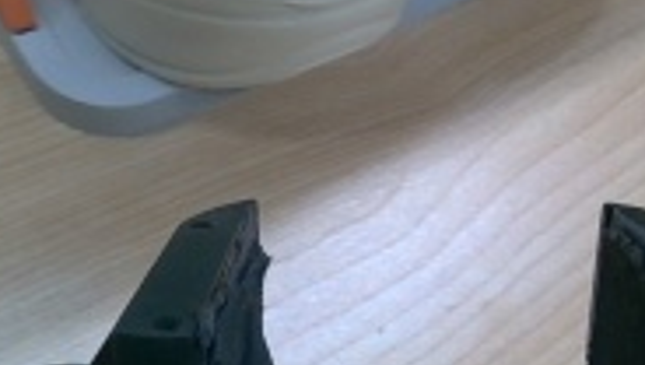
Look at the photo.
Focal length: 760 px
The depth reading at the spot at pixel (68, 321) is 16.7 cm.
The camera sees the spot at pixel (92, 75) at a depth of 18.8 cm.
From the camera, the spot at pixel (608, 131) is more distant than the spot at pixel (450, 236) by 3.0 cm.
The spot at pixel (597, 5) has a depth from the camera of 25.6 cm.
